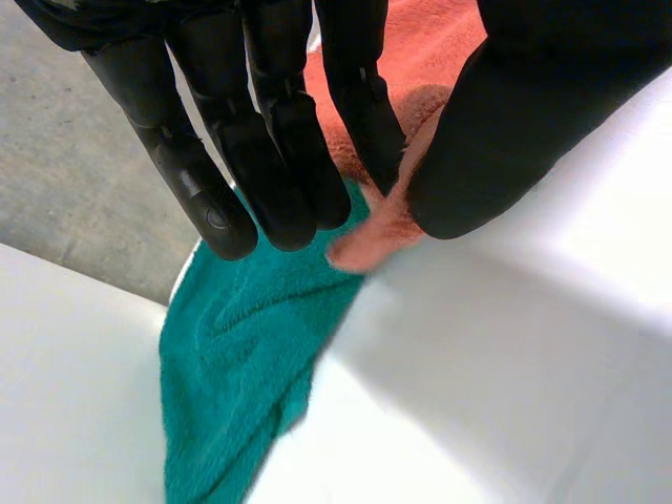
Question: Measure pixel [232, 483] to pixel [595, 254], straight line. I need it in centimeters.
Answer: Roughly 22.1 cm in a straight line.

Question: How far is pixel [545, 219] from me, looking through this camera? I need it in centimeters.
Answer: Its depth is about 17.1 cm.

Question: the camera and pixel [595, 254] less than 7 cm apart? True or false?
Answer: false

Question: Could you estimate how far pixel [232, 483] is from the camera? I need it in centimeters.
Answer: The depth is 23.6 cm.

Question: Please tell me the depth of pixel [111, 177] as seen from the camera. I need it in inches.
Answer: Pixel [111, 177] sits about 20.7 in away.

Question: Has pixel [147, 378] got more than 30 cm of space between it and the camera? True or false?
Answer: true

